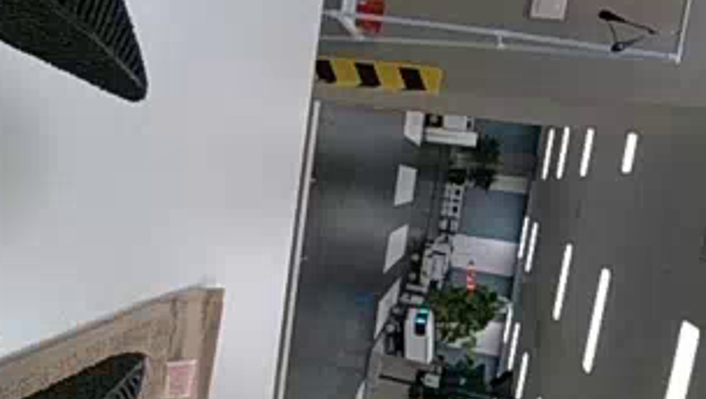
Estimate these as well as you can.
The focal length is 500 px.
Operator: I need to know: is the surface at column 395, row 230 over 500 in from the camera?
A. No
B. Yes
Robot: A.
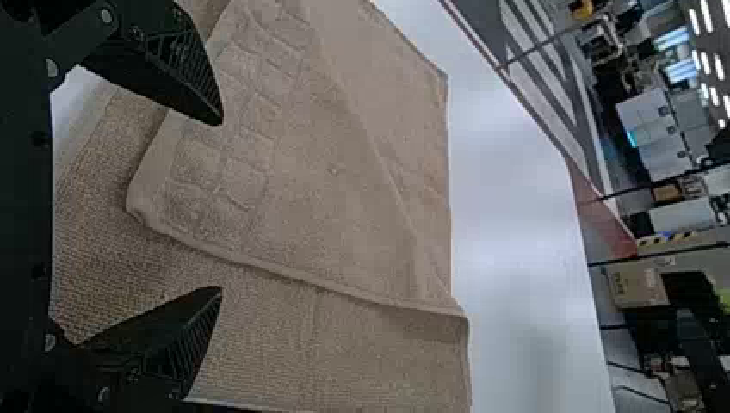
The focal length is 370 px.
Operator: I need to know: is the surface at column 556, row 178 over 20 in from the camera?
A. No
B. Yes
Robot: B.
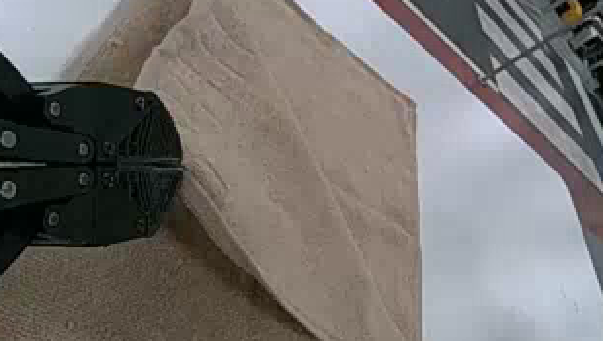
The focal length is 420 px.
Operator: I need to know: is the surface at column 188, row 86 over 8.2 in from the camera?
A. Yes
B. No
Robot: A.
